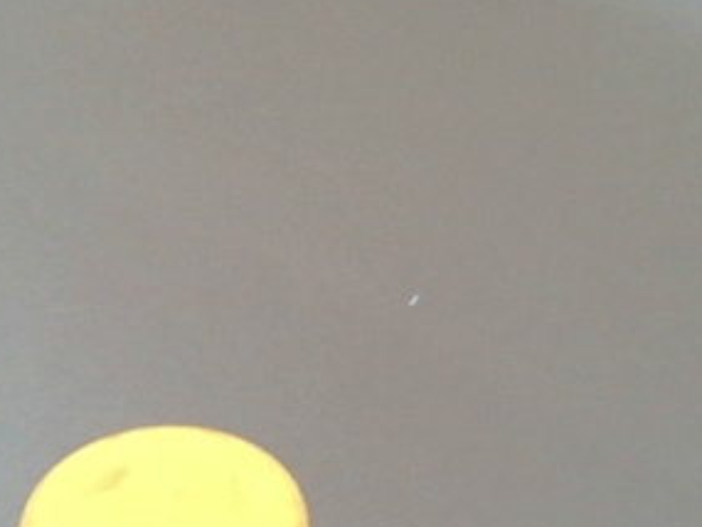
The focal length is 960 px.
Q1. What distance is there between point column 217, row 378 and point column 346, row 20? In mm, please. No need to be exact.
A1. 178

Q2. What's the range from the camera to point column 195, row 141? In mm, please. No need to be exact.
A2. 377

Q3. Is it the case that point column 678, row 163 lies farther from the camera than point column 217, row 378? (yes/no)
A3. yes

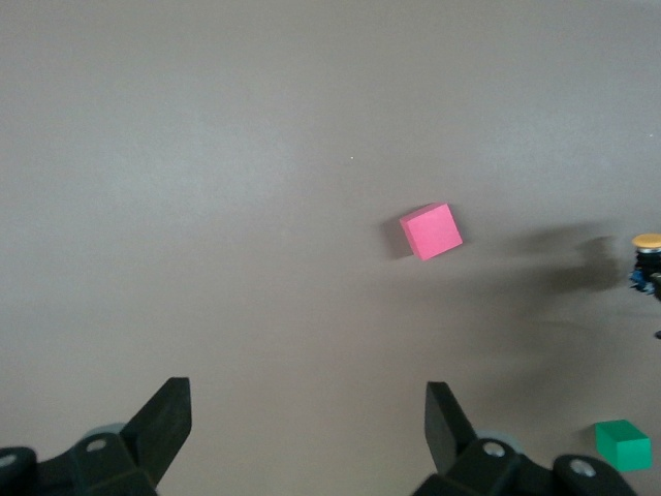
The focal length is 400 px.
Q4. What distance is there between point column 632, row 384 and point column 347, row 262? In mm, please. No need to be exact.
A4. 495

Q5. What's the range from the camera to point column 263, row 162? In mm, please. No need to be exact.
A5. 586

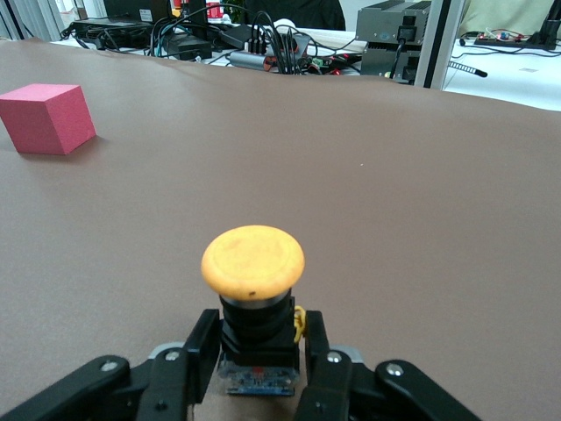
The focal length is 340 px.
Q6. What distance is there between point column 55, row 144 and point column 483, row 165? In mm, please. No need to be exact.
A6. 448

Q7. What's the range from the camera to point column 337, row 55? In mm, please. No need to be exact.
A7. 757

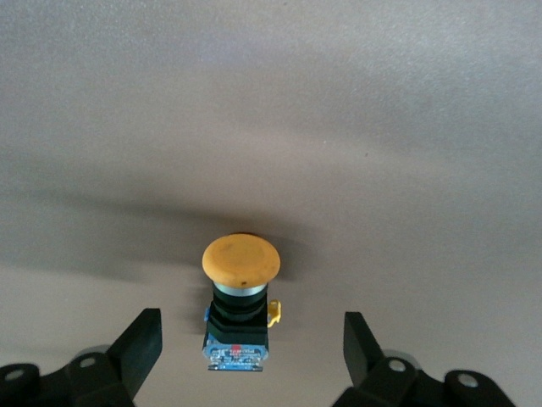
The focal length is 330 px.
Q8. What distance is there between point column 189, row 111 and point column 480, row 25? In mm, please. No need to be exact.
A8. 131

Q9. What's the range from the camera to point column 30, row 281? In mm, please. No need to be exact.
A9. 189

